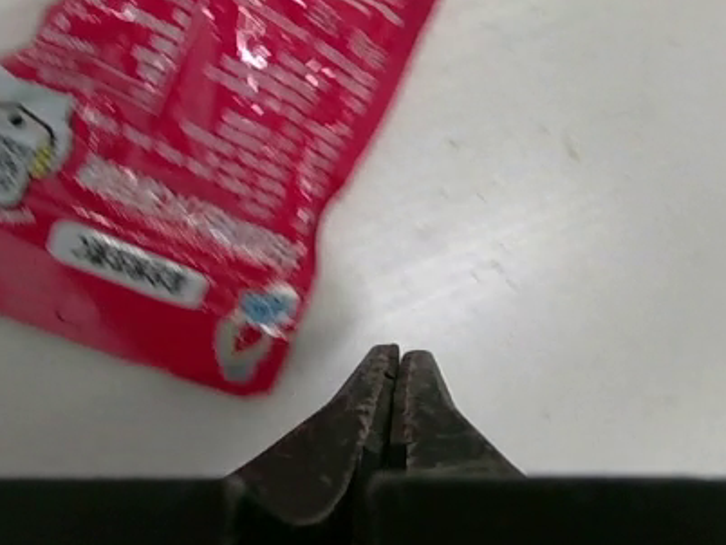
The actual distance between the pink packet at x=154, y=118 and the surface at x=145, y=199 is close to 17 millimeters.
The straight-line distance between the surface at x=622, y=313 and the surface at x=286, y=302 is 97 millimeters.
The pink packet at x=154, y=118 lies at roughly 147 millimeters from the camera.
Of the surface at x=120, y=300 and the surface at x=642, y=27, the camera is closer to the surface at x=120, y=300.
